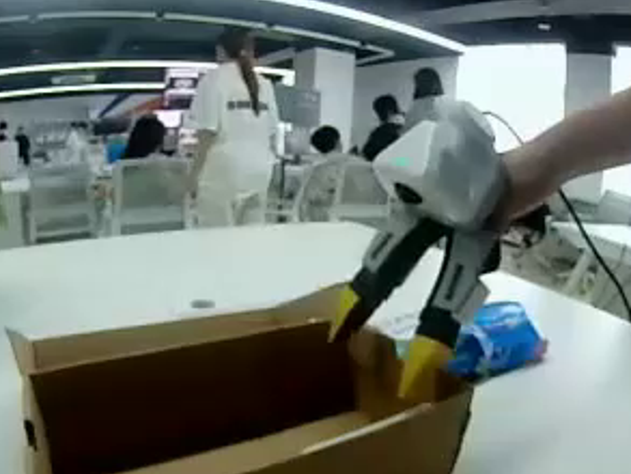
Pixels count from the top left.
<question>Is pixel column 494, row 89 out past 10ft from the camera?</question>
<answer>Yes.</answer>
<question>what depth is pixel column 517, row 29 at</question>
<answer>It's 16.3ft away.</answer>
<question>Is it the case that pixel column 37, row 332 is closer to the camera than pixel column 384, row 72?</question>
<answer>Yes.</answer>
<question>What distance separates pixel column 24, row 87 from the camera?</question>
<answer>Estimated at 18.3ft.</answer>
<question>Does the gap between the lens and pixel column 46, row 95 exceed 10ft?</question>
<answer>Yes.</answer>
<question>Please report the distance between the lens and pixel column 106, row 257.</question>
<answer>Roughly 3.0ft from the viewpoint.</answer>
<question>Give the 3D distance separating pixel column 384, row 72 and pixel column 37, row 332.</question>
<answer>Around 23.1ft.</answer>
